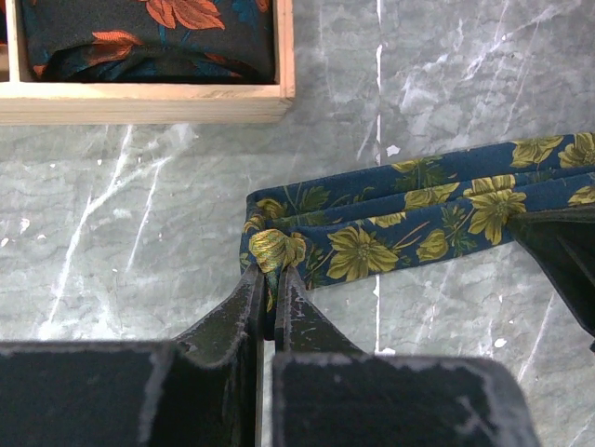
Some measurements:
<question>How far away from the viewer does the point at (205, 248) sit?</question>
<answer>around 22.1 cm</answer>
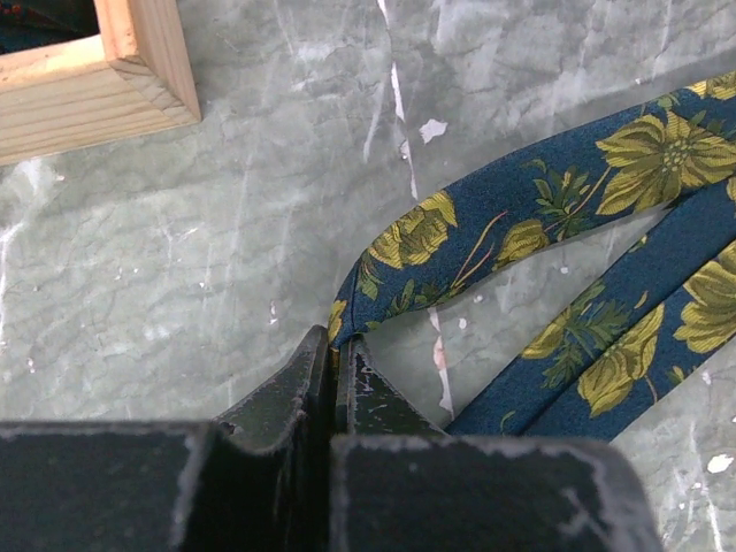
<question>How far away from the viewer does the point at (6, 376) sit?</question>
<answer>around 14.8 cm</answer>
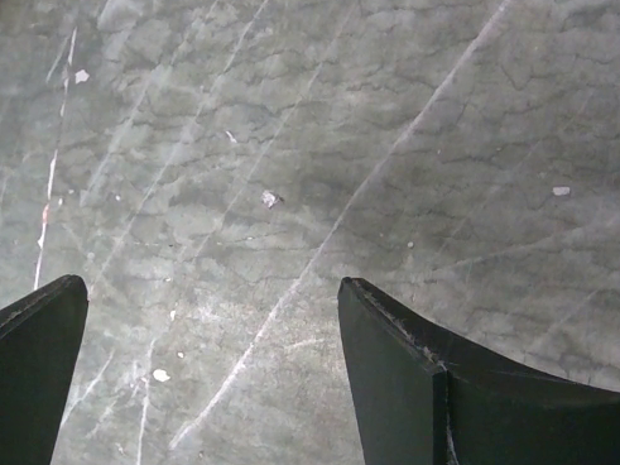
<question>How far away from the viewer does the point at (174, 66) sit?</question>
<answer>around 22.4 cm</answer>
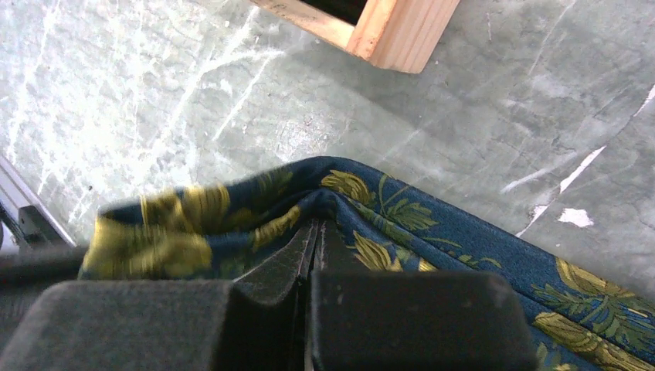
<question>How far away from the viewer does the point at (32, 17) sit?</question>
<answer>around 24.9 cm</answer>
